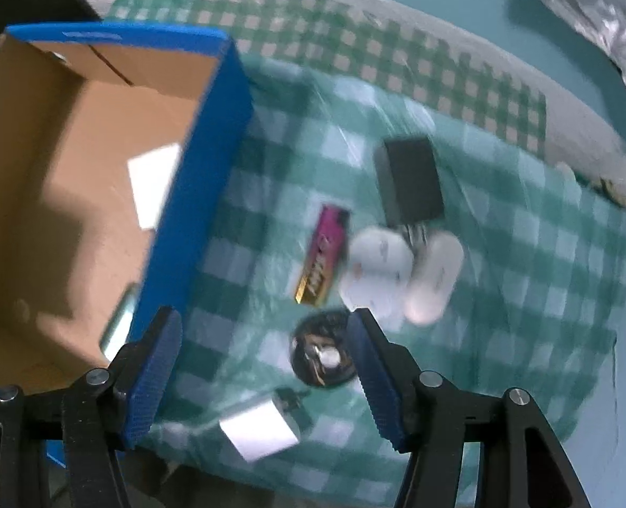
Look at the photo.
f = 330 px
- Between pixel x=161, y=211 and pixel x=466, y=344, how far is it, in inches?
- Roughly 10.6 in.
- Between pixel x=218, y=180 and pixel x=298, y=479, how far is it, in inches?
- Roughly 11.0 in.
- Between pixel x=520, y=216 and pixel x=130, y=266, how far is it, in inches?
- Roughly 14.2 in.
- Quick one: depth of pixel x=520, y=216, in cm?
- Its depth is about 26.9 cm.
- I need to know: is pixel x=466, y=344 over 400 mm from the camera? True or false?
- False.
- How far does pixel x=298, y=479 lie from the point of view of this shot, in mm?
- The camera is 260 mm from pixel x=298, y=479.
